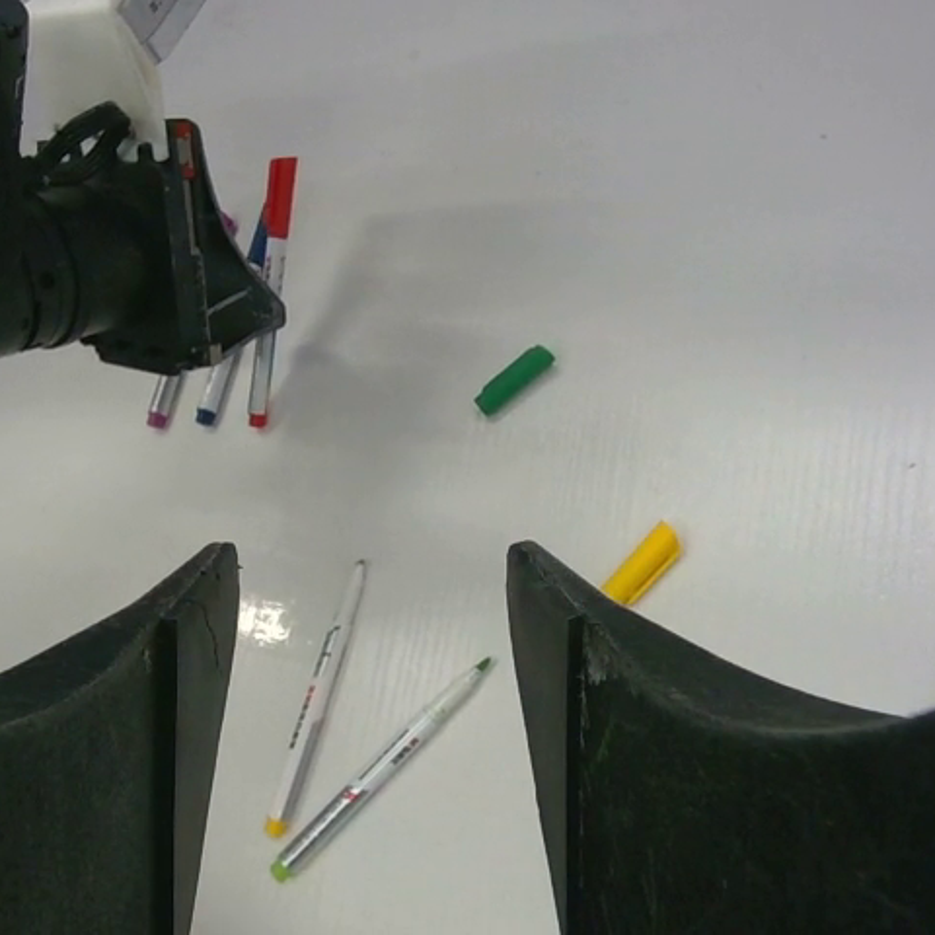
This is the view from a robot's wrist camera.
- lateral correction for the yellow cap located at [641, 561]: right
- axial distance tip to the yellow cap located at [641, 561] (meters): 0.090
